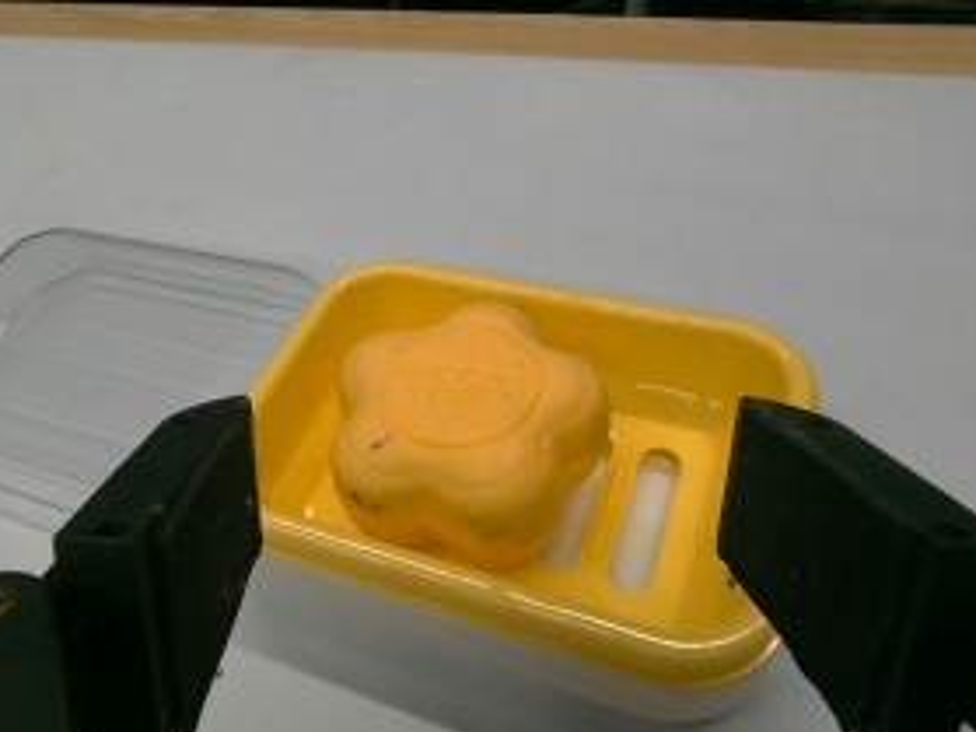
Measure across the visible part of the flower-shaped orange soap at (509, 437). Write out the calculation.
True span ≈ 6.1 cm
Opposite edges: (339, 422), (608, 446)
Span in pixels = √((608 - 339)² + (446 - 422)²) = 270 px
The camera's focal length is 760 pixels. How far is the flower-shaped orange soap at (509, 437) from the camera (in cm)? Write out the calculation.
Depth = focal length × true span / span in pixels = 760 × 6.1 / 270 = 17.2 cm
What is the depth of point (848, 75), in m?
0.317
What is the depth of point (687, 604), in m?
0.170
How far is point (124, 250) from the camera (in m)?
0.297
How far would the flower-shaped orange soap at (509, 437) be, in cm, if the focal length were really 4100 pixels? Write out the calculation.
Depth = focal length × true span / span in pixels = 4100 × 6.1 / 270 = 92.6 cm
